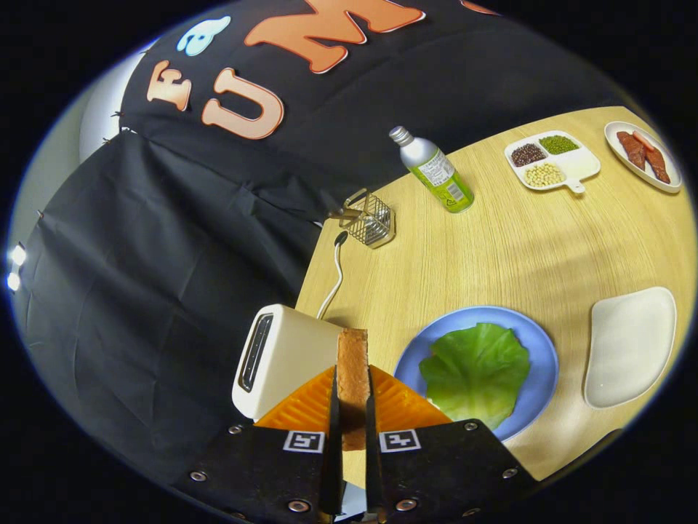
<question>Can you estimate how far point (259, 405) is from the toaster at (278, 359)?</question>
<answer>roughly 83 mm</answer>
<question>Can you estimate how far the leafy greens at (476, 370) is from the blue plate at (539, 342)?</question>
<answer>roughly 78 mm</answer>
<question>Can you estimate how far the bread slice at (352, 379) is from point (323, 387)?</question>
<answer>roughly 17 mm</answer>
